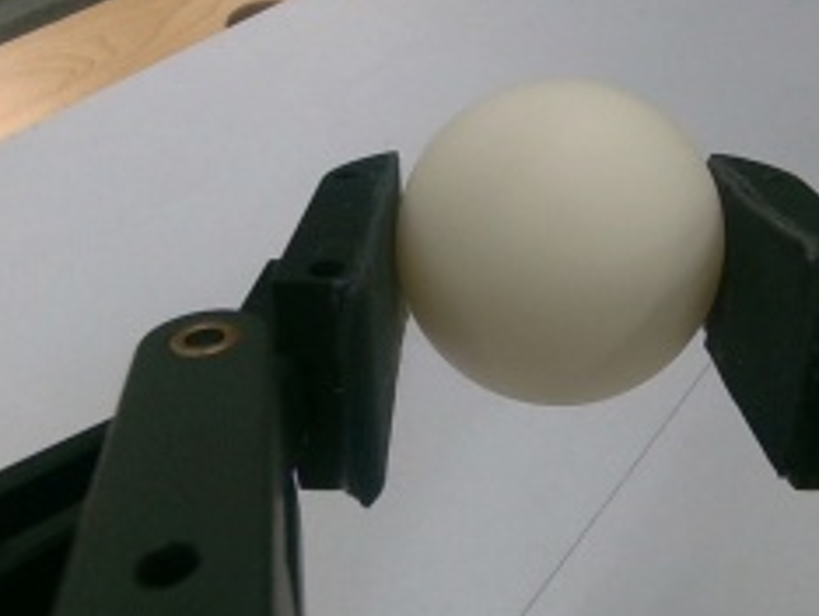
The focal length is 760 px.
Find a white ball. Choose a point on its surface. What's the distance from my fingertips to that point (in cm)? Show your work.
Where the fingertips would meet: pixel (537, 250), depth ≈ 10.8 cm
White ball: pixel (561, 239), depth ≈ 9.5 cm
Ahead = object depth - fingertip depth = 9.5 - 10.8 = -1.3 cm
Right of the fingertips ≈ 0.3 cm
Down from the fingertips ≈ -0.1 cm
Distance = √(ahead² + right² + down²) = √((-1.3)² + 0.3² + (-0.1)²) = 1.3 cm
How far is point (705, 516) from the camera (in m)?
0.248
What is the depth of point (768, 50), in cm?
43.3
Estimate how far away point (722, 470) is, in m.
0.259
